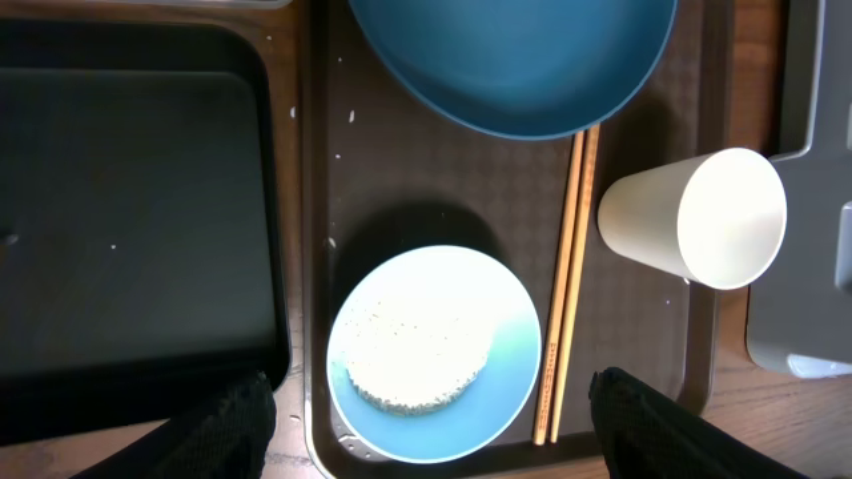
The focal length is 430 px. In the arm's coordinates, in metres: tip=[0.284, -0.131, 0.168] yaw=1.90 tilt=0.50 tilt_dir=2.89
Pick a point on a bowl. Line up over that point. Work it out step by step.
Bowl: pixel (457, 277)
Spot straight below the gripper: (352, 292)
Offset right in the image ≈ 0.065 m
Offset up in the image ≈ 0.003 m
Image right, in the arm's axes = (cos(yaw), sin(yaw)) = (cos(1.90), sin(1.90)) = (-0.323, 0.946)
Image up, in the arm's axes = (-sin(yaw), cos(yaw)) = (-0.946, -0.323)
Move = offset right · image right + offset up · image up = 0.065 · (-0.323, 0.946) + 0.003 · (-0.946, -0.323) = (-0.024, 0.061) m
Goal = tip + move = (0.284, -0.131) + (-0.024, 0.061) = (0.260, -0.070) m
Length of the move = √((-0.024)² + 0.061²) = 0.066 m
Lined up before moving (within 0.02 m)? 0.066 ≥ 0.02, so no
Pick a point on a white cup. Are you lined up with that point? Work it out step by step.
White cup: pixel (694, 213)
Spot straight below the gripper: (352, 292)
Offset right in the image ≈ 0.171 m
Offset up in the image ≈ 0.043 m
Image right, in the arm's axes = (cos(yaw), sin(yaw)) = (cos(1.90), sin(1.90)) = (-0.323, 0.946)
Image up, in the arm's axes = (-sin(yaw), cos(yaw)) = (-0.946, -0.323)
Move = offset right · image right + offset up · image up = 0.171 · (-0.323, 0.946) + 0.043 · (-0.946, -0.323) = (-0.096, 0.148) m
Goal = tip + move = (0.284, -0.131) + (-0.096, 0.148) = (0.188, 0.017) m
Length of the move = √((-0.096)² + 0.148²) = 0.176 m
Lined up (within 0.02 m)? 0.176 ≥ 0.02, so no
